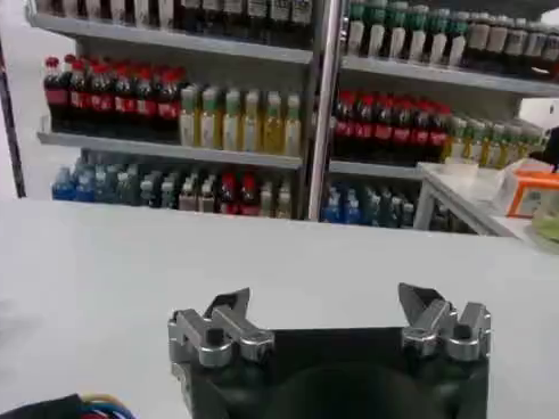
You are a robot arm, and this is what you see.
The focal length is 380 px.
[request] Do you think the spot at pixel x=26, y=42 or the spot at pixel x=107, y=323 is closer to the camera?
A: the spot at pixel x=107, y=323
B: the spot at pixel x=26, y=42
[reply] A: the spot at pixel x=107, y=323
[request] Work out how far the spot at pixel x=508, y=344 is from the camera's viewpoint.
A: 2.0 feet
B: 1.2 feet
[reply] B: 1.2 feet
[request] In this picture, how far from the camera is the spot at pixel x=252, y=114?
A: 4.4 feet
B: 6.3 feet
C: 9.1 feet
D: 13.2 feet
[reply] A: 4.4 feet
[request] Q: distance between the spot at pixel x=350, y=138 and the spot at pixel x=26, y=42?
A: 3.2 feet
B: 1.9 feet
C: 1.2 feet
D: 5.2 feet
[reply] D: 5.2 feet
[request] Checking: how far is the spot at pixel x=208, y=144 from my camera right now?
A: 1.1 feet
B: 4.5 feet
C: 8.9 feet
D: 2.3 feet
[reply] B: 4.5 feet
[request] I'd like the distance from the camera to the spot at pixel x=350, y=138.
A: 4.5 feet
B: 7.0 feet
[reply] A: 4.5 feet
